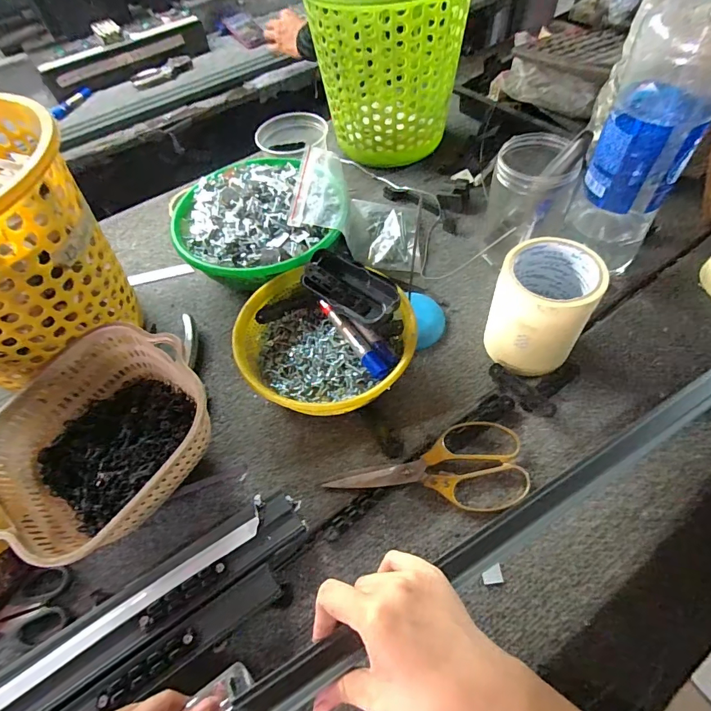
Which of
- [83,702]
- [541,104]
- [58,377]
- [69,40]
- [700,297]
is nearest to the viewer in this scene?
[83,702]

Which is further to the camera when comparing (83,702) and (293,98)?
(293,98)

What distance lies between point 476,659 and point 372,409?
0.259m

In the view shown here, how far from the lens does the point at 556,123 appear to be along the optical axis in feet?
2.184

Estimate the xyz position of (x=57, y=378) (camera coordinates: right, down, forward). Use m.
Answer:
(-0.309, 0.024, 0.440)

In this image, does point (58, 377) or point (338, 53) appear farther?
point (338, 53)

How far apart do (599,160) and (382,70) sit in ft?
1.017

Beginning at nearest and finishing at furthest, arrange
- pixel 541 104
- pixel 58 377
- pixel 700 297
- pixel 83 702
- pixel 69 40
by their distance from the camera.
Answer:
pixel 83 702 < pixel 58 377 < pixel 700 297 < pixel 541 104 < pixel 69 40

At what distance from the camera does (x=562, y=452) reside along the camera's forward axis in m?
0.427

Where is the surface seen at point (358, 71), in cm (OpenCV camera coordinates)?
(0.4, -38.1, 56.8)

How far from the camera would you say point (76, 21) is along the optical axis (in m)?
1.107

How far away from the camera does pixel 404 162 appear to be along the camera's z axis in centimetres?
68.7

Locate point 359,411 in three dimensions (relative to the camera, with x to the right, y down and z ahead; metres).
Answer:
(0.004, 0.063, 0.475)

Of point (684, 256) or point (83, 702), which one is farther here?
point (684, 256)

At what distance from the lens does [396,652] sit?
0.245 meters

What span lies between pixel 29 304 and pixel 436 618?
0.412 metres

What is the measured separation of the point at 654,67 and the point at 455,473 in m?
0.389

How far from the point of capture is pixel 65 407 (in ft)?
1.473

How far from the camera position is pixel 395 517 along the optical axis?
0.407 metres

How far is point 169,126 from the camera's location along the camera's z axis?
1043 mm

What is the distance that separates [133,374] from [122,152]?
82.6 cm

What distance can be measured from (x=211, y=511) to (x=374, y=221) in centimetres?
43.6

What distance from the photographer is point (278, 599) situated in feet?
1.214
